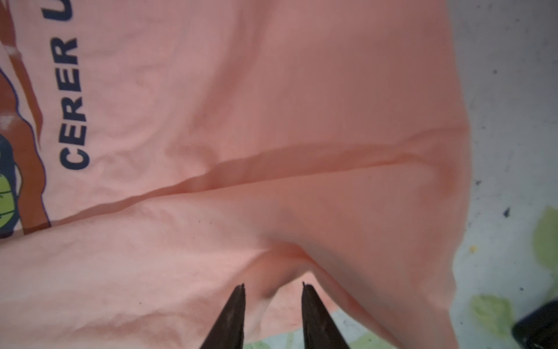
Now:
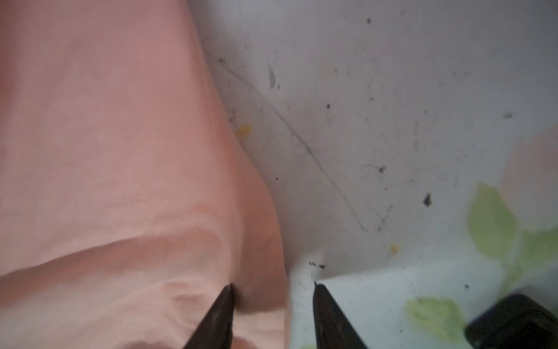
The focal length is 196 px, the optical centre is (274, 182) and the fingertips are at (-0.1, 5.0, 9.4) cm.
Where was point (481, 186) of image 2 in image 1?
[548, 208]
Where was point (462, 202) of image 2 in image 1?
[532, 218]
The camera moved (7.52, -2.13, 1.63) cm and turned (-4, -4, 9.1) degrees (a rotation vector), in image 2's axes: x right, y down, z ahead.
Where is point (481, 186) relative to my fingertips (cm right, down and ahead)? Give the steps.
Same point in image 1: (548, 208)
Lens distortion: small
Corrected for the turn = (548, 208) rotated by (4, 4, -9.1) degrees = (593, 147)
Parallax in x = 593 − 481 = 112 px
Pixels from centre = 593 − 274 = 319 px
Depth = (focal length × move right − pixels from centre × move ahead) / parallax = (196 × 7.52 − 319 × 1.63) / 112 = (1473.92 − 519.97) / 112 = 953.95 / 112 = 8.5 cm
Right of the camera = (x − centre x) × depth / focal length = (481 − 274) × 8.5 / 196 = 9.0 cm
Down from the camera = (y − centre y) × depth / focal length = (186 − 182) × 8.5 / 196 = 0.2 cm
Offset = (right, down, depth) − fingertips = (9.0, 0.2, 8.5) − (-0.1, 5.0, 9.4) = (9.1, -4.8, -0.9) cm
Would the fingertips close on that exact spot? no
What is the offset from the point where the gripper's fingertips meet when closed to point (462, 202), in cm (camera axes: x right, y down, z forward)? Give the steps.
Same point in image 1: (532, 218)
Lens distortion: small
Corrected for the turn = (532, 218) rotated by (4, 4, -9.1) degrees = (574, 161)
Parallax in x = 574 − 462 = 112 px
Pixels from centre = 574 − 274 = 300 px
Depth = (focal length × move right − pixels from centre × move ahead) / parallax = (196 × 7.52 − 300 × 1.63) / 112 = (1473.92 − 489) / 112 = 984.92 / 112 = 8.8 cm
Right of the camera = (x − centre x) × depth / focal length = (462 − 274) × 8.8 / 196 = 8.4 cm
Down from the camera = (y − centre y) × depth / focal length = (202 − 182) × 8.8 / 196 = 0.9 cm
Offset = (right, down, depth) − fingertips = (8.4, 0.9, 8.8) − (-0.1, 5.0, 9.4) = (8.5, -4.1, -0.6) cm
Would the fingertips close on that exact spot? no
